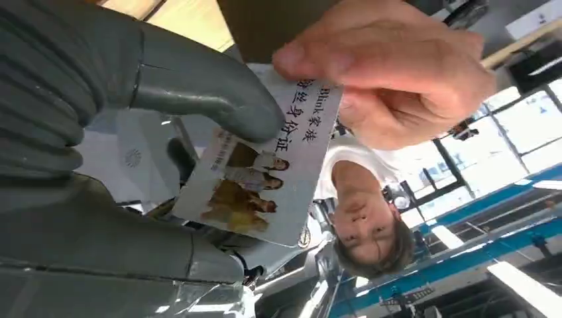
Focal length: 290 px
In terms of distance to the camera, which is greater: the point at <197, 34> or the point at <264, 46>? The point at <197, 34>
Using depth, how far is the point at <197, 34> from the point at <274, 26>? Around 0.324 m
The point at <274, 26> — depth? Around 0.240 m
